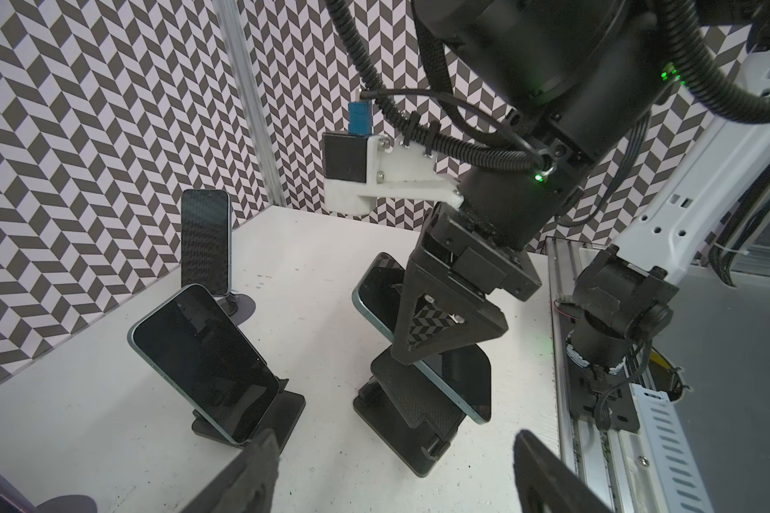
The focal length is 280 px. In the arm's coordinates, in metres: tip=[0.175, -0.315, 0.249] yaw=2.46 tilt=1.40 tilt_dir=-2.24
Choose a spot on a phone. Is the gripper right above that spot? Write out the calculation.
Phone: pixel (464, 381)
Going straight down, the gripper lands: below the image
Error right in the image ≈ 0.059 m
Error up in the image ≈ 0.096 m
Image right, in the arm's axes = (cos(yaw), sin(yaw)) = (cos(2.46), sin(2.46)) = (-0.777, 0.630)
Image up, in the arm's axes = (-sin(yaw), cos(yaw)) = (-0.630, -0.777)
Move = error right * image right + error up * image up = 0.059 * (-0.777, 0.630) + 0.096 * (-0.630, -0.777) = (-0.106, -0.037) m
Goal = tip + move = (0.175, -0.315) + (-0.106, -0.037) = (0.069, -0.352) m
Distance to move = sqrt((-0.106)^2 + (-0.037)^2) = 0.112 m
Lined up (within 0.02 m)? 0.112 >= 0.02, so no
